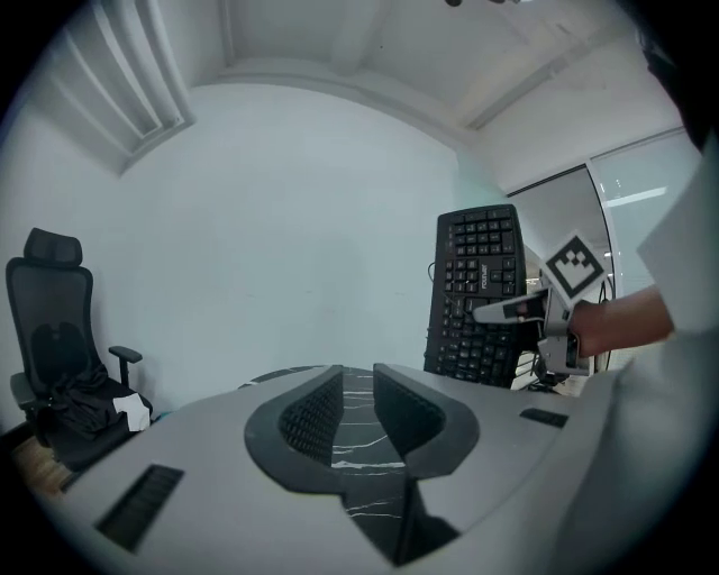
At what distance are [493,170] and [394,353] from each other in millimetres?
2354

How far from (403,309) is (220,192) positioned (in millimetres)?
1183

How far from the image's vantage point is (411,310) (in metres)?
0.950

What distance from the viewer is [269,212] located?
75.3 cm

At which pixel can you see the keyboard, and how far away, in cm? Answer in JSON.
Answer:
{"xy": [479, 294], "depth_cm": 23.7}

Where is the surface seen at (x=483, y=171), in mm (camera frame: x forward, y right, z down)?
(1284, 1263, -1136)

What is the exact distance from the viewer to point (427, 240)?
101.1 centimetres

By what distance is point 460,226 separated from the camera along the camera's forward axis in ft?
0.875

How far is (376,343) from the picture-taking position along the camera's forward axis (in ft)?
2.880

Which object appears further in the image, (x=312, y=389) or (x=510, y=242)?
(x=510, y=242)

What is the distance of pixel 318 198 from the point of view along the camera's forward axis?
2.714ft

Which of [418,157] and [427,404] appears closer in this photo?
[427,404]

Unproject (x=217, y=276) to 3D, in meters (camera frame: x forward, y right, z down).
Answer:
(0.672, -0.665, -0.035)

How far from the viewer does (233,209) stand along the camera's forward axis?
699mm

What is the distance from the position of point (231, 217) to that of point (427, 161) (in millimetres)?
1342

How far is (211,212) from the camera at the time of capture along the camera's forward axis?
665 millimetres

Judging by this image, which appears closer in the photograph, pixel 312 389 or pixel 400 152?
pixel 312 389

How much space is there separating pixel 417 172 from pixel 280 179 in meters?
0.890
